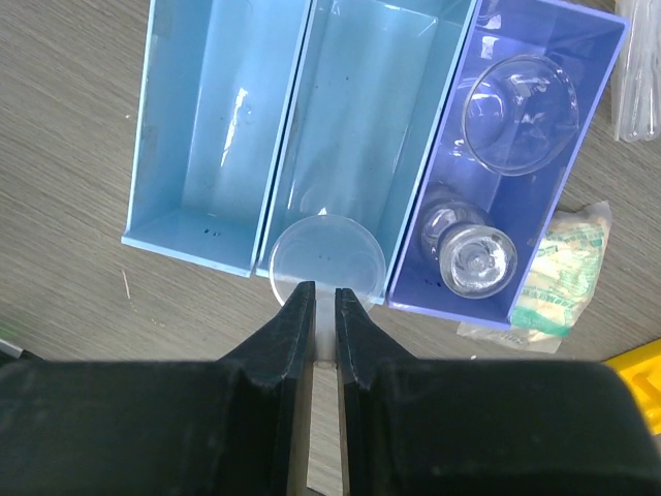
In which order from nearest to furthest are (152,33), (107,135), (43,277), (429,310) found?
(152,33), (429,310), (107,135), (43,277)

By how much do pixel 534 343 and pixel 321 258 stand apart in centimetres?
20.1

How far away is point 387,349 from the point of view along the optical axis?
8.6 centimetres

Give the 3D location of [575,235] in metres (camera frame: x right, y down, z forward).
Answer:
(0.162, -0.008, 0.266)

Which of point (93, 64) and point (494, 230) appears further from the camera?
point (93, 64)

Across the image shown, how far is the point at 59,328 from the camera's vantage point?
32.4 cm

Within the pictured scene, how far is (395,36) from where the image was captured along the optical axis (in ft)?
0.823

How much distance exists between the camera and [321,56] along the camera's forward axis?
254 mm

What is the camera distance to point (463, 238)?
0.200 metres

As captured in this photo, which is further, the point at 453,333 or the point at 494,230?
the point at 453,333

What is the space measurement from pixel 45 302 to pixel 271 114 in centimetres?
23.3

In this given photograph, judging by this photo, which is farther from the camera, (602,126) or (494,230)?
(602,126)

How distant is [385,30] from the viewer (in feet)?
0.821

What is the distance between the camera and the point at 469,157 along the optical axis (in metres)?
0.277

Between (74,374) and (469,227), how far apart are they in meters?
0.191

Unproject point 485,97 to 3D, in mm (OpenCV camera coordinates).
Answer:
(96, -94, 252)

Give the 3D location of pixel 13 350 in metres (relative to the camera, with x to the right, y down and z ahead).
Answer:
(-0.263, 0.085, 0.331)

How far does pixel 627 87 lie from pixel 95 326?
0.423 m

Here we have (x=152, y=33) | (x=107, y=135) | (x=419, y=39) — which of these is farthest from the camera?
(x=107, y=135)

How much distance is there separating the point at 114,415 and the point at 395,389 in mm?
24

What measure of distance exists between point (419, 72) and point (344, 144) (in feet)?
0.214

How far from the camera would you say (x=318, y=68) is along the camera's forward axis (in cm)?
25.6

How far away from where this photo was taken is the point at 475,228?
0.198 meters

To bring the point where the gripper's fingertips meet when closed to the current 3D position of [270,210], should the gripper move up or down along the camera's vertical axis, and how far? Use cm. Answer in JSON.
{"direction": "up", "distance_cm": 3.8}

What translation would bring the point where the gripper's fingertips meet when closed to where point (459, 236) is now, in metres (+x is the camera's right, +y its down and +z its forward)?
(0.066, -0.024, 0.051)

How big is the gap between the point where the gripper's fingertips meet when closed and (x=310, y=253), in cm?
6.4

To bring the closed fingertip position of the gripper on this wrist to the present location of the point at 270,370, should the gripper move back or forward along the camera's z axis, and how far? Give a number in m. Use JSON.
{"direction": "back", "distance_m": 0.077}
